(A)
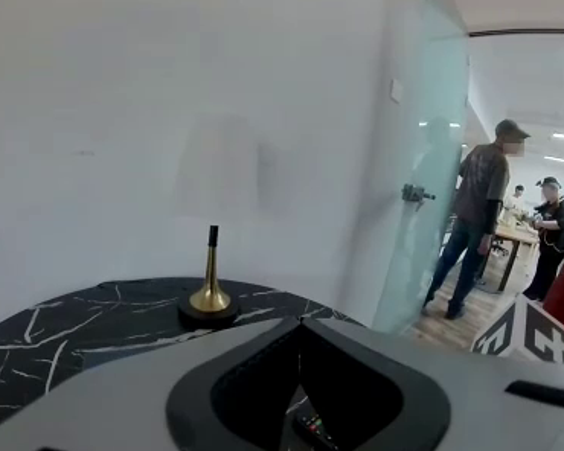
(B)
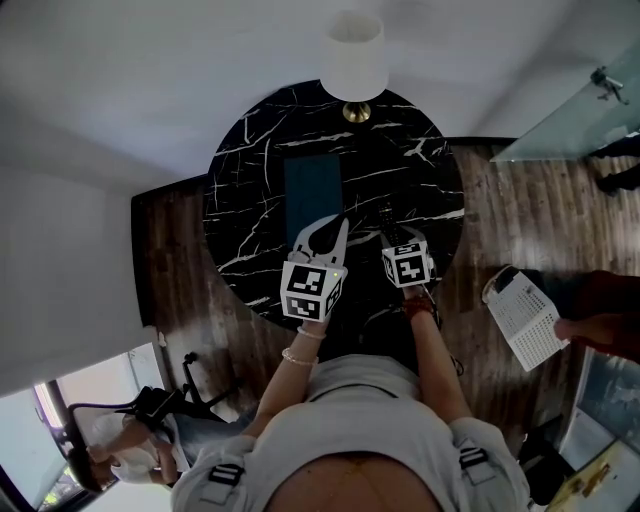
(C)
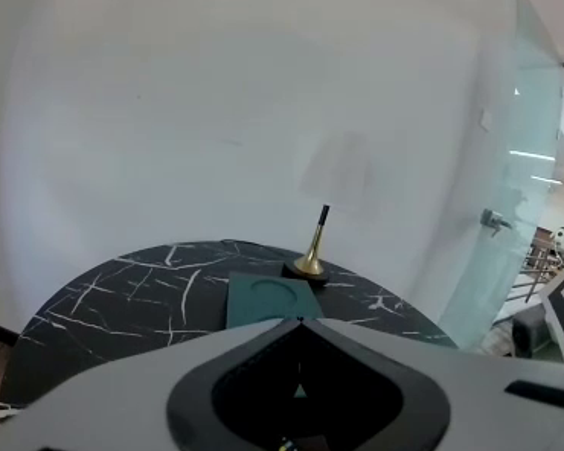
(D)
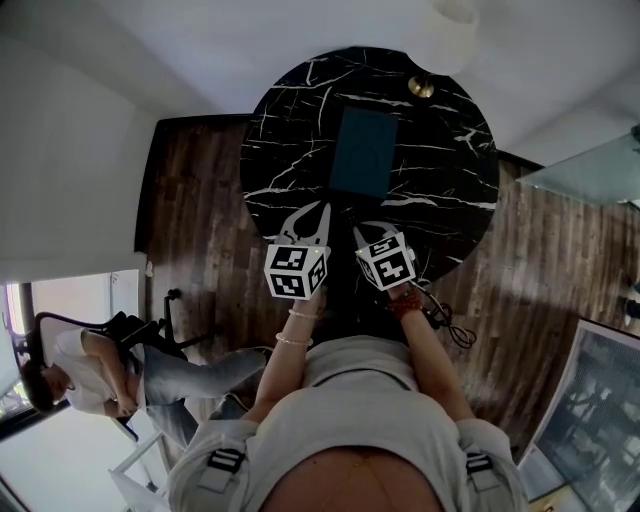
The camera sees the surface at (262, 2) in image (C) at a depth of 481mm.
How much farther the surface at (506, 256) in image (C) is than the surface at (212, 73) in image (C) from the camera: 501mm.
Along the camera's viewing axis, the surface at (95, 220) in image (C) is 590mm out.
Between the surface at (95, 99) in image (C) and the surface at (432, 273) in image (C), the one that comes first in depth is the surface at (95, 99) in image (C).
